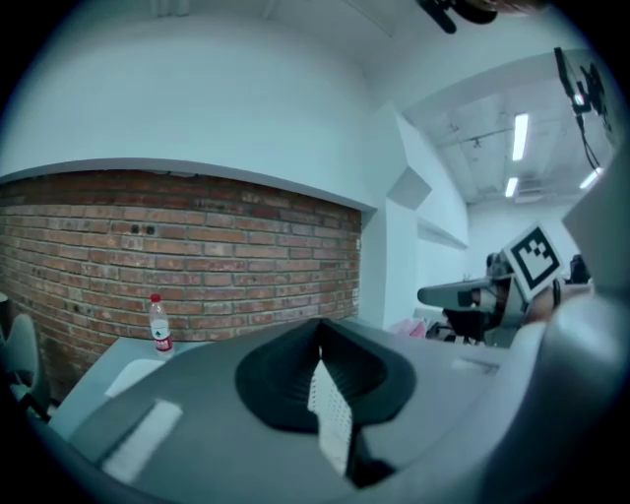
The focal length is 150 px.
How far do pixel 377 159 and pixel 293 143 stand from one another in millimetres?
561

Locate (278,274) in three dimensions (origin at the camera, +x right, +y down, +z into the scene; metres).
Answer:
(-0.172, 0.120, 0.653)

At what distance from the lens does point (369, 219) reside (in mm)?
882

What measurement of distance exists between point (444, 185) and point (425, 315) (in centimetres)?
212.2

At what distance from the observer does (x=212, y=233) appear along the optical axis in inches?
20.26

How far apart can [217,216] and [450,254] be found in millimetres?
3421

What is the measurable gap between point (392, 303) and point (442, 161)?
2861 millimetres

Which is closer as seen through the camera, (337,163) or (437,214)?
(337,163)

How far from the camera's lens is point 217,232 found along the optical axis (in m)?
0.53

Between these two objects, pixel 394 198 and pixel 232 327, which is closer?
pixel 232 327

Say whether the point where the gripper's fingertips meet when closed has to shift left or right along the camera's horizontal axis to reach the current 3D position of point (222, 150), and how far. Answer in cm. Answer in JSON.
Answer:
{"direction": "left", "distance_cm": 33.1}

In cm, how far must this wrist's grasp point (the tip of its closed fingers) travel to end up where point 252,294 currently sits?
57.5

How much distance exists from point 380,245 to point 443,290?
27.89 inches

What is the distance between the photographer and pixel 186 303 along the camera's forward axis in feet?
1.48

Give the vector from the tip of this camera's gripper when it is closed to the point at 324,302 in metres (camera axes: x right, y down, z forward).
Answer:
(0.036, 0.246, 0.669)

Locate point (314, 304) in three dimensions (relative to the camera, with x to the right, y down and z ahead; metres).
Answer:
(-0.009, 0.298, 0.747)

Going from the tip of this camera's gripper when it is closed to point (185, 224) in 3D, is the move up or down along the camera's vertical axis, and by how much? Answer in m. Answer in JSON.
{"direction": "up", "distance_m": 0.141}

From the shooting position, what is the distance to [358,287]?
0.92 metres

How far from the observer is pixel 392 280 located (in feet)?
2.58

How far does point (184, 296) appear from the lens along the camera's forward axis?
44.8cm

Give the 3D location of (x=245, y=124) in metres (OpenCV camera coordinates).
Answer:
(-0.273, -0.477, 0.444)

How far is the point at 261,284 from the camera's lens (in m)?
0.61

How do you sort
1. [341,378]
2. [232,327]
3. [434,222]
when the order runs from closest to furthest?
[341,378] < [232,327] < [434,222]

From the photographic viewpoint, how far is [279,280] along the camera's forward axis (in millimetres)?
654

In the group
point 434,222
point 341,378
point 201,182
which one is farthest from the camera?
point 434,222

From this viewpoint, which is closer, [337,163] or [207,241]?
[207,241]

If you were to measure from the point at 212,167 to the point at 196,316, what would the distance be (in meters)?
0.56
